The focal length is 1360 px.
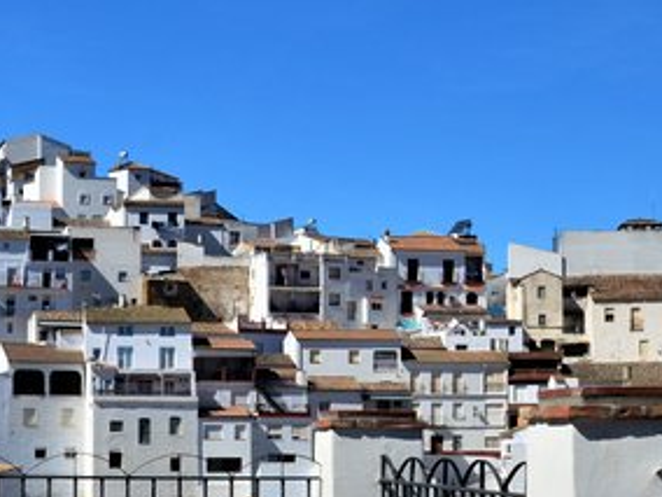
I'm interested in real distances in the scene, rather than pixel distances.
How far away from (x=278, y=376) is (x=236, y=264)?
18.1 meters

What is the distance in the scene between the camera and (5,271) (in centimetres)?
7002

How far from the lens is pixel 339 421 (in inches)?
314

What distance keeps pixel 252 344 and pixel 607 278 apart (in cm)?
2925

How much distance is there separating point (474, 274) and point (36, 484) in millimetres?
34543

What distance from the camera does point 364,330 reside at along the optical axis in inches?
2514

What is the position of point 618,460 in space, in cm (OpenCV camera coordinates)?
(95, 71, 463)

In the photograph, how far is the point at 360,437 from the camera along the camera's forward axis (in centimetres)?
798

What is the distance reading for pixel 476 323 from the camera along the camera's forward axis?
71.2 meters

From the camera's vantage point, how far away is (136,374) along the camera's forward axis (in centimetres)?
5359

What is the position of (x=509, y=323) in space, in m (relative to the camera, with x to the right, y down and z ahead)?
(9.27, 3.98, 72.76)

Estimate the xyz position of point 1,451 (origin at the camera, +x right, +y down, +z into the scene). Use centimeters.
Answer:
(-1311, 806, 5276)

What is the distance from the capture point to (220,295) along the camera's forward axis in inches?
2938

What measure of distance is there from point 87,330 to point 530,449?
51570 mm

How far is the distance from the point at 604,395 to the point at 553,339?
74.3m

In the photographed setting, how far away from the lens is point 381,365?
6241cm

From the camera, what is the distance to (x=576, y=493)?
15.0 feet
